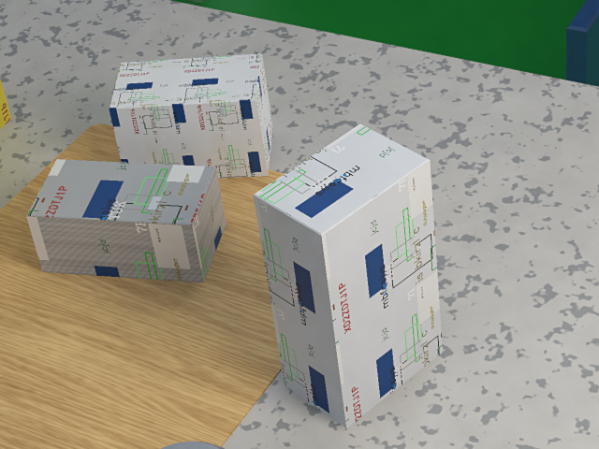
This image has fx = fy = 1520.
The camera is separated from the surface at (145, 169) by 1.14 m.
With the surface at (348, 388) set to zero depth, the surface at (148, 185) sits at 0.15 m.
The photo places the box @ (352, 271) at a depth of 0.93 m.
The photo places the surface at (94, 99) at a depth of 1.33 m.
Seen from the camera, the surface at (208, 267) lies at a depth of 1.13 m.
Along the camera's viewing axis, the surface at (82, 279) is 1.14 m out.
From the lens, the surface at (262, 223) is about 0.94 m away.
